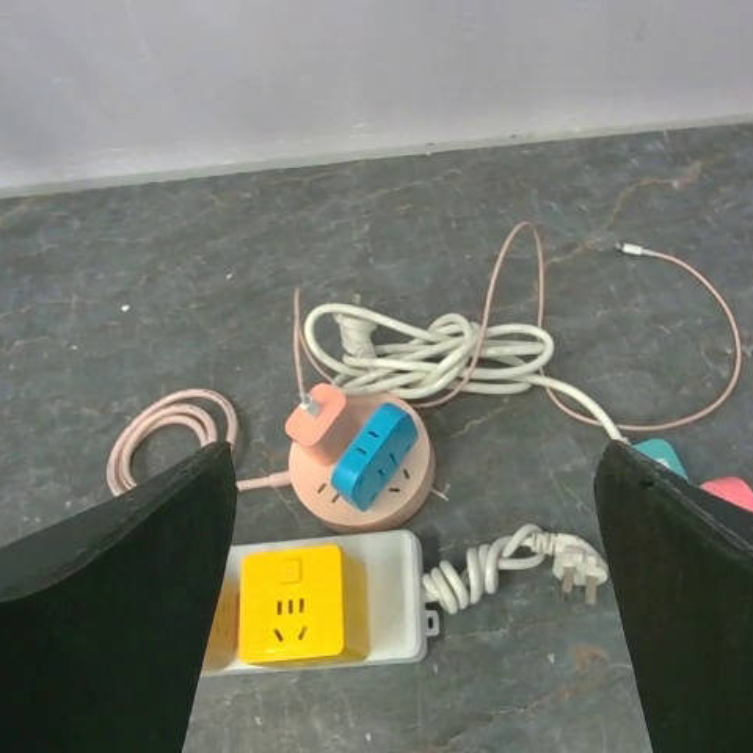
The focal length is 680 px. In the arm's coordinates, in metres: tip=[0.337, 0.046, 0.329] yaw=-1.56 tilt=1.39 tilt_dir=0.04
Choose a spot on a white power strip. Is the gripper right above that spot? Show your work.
White power strip: pixel (385, 549)
Where the gripper would land: (501, 645)
Offset right in the image ≈ -0.069 m
Offset up in the image ≈ 0.055 m
Image right, in the arm's axes = (cos(yaw), sin(yaw)) = (cos(-1.56), sin(-1.56)) = (0.011, -1.000)
Image up, in the arm's axes = (-sin(yaw), cos(yaw)) = (1.000, 0.011)
Move = offset right × image right + offset up × image up = -0.069 × (0.011, -1.000) + 0.055 × (1.000, 0.011) = (0.054, 0.070) m
Goal = tip + move = (0.337, 0.046) + (0.054, 0.070) = (0.391, 0.116) m
Distance to move = √(0.054² + 0.070²) = 0.088 m
Lined up (within 0.02 m)? 0.088 ≥ 0.02, so no
